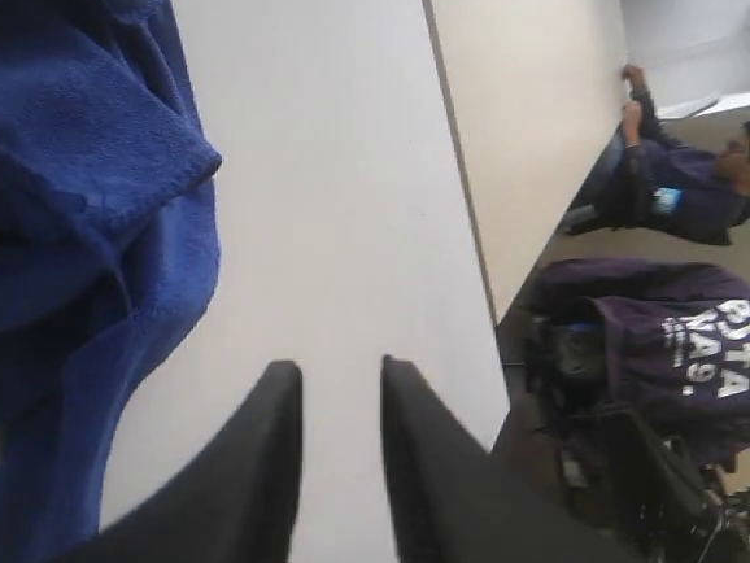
What is the Euclidean distance from the gripper fingertips to the blue towel located at [70, 251]?
=> around 0.123 metres
